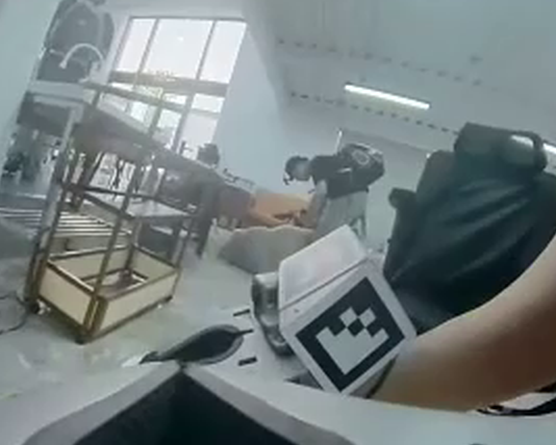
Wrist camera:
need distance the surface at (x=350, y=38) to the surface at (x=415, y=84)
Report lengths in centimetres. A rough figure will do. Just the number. 127
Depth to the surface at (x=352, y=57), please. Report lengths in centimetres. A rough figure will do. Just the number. 422
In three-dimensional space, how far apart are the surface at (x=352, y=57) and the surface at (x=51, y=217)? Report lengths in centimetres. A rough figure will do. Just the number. 447
